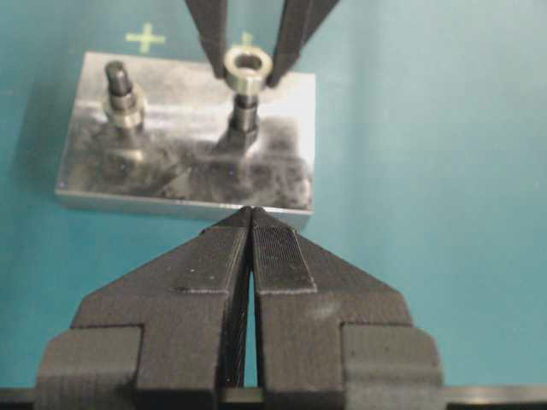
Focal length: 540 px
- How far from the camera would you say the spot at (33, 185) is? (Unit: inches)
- Roughly 13.3 inches
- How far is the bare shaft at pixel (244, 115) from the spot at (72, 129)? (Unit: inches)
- Roughly 4.2 inches
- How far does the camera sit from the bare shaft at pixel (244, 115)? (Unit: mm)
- Roughly 304 millimetres
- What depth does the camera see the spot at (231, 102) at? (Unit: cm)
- Roughly 34.6 centimetres
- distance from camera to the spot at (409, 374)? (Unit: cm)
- Roughly 7.1 centimetres
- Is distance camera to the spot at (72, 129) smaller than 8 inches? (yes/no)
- No
